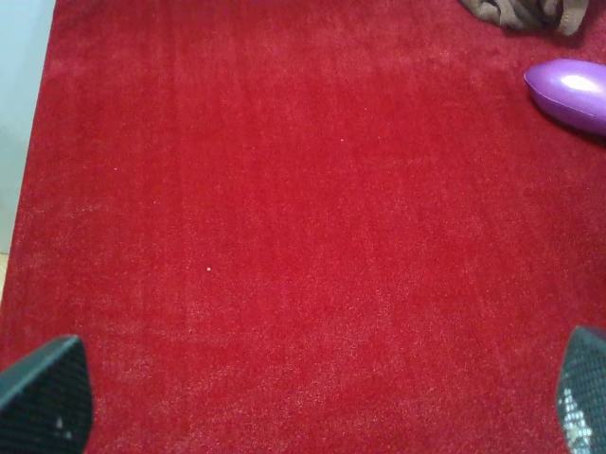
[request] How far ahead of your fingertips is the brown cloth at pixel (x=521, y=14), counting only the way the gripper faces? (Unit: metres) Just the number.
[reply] 0.409
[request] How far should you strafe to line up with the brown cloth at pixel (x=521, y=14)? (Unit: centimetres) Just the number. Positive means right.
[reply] +17.5
